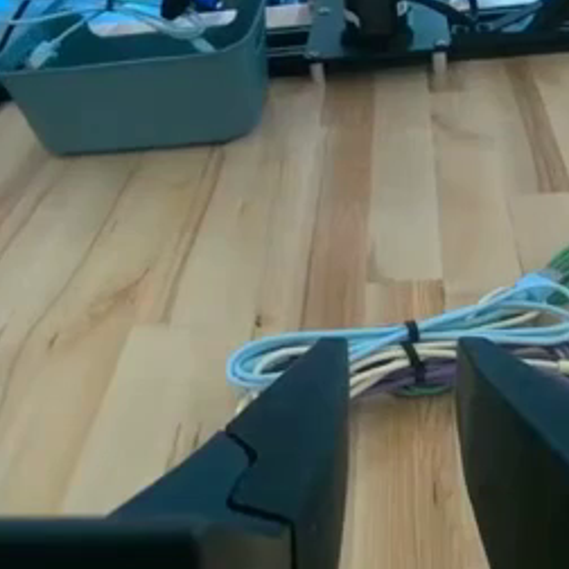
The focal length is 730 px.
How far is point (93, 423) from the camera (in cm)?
37.0
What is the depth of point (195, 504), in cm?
6.0
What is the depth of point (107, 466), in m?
0.346
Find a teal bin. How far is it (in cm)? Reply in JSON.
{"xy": [132, 93], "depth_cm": 56.2}
